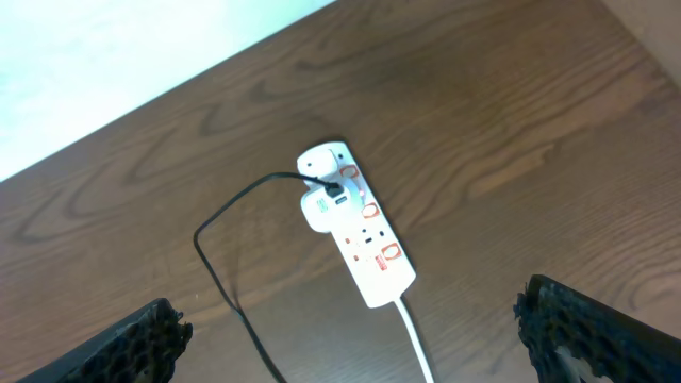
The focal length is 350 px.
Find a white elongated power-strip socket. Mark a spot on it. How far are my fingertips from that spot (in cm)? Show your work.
Where the fingertips would meet: pixel (336, 316), depth: about 9.5 cm
White elongated power-strip socket: pixel (346, 214), depth: about 38.7 cm
Ahead = object depth - fingertip depth = 38.7 - 9.5 = 29.2 cm
Right of the fingertips: about 1.0 cm
Down from the fingertips: about -0.7 cm
Distance = sqrt(ahead^2 + right^2 + down^2) = sqrt(29.2^2 + 1.0^2 + (-0.7)^2) = 29.2 cm
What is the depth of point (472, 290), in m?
0.396
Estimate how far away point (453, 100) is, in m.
0.453
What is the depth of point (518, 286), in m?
0.389
